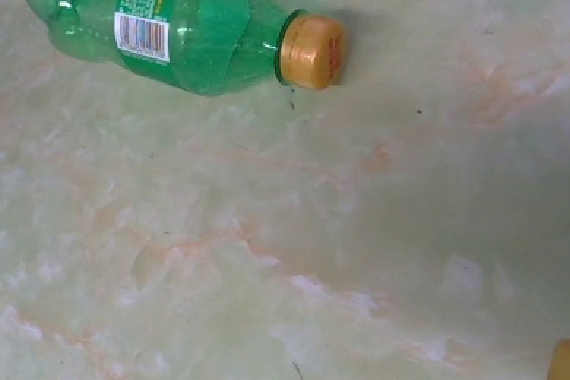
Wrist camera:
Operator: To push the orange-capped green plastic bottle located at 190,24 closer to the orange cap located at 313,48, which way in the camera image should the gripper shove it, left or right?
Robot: Right
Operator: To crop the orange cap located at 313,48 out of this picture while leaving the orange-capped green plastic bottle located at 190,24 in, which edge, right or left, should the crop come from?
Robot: Right
